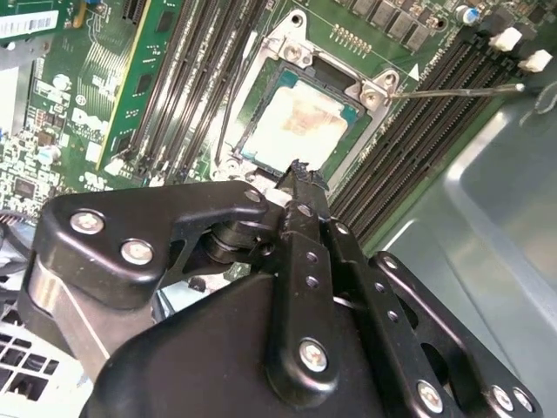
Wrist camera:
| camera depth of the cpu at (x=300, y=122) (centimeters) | 18 |
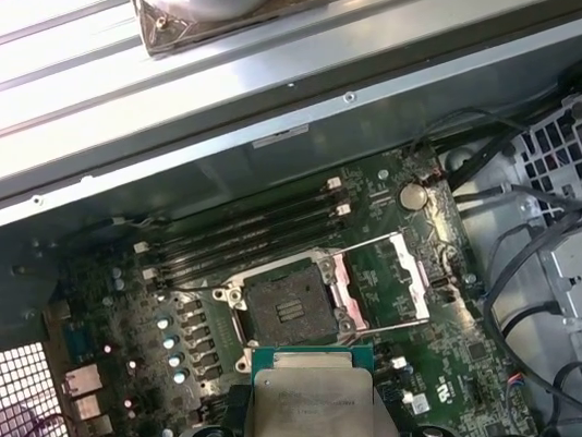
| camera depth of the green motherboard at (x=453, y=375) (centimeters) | 31 |
